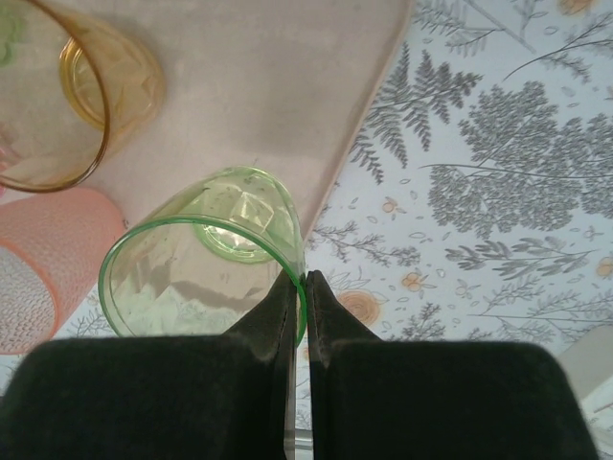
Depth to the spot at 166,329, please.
Around 6.1in.
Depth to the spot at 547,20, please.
Around 8.5in.
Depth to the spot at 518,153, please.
Around 9.8in.
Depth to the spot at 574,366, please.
Around 12.2in.
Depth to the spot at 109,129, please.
Around 6.3in.
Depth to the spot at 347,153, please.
Around 9.4in.
